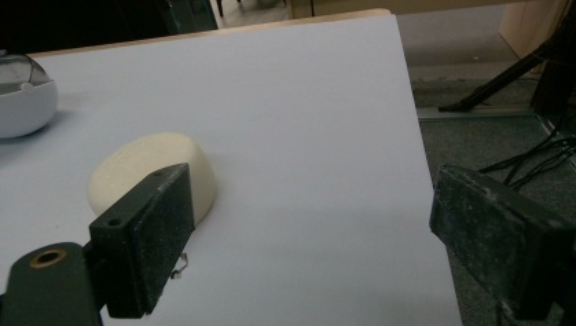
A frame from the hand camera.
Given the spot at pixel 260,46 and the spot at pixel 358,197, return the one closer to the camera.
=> The spot at pixel 358,197.
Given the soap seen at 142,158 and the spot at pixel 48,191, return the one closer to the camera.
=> The soap seen at 142,158.
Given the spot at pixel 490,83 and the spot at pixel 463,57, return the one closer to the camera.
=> The spot at pixel 490,83.
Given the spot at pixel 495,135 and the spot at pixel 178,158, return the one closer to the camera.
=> The spot at pixel 178,158.
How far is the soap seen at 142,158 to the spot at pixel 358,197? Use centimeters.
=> ~12.1 cm.
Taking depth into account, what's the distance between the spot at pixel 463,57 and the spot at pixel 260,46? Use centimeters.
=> ~139.2 cm.
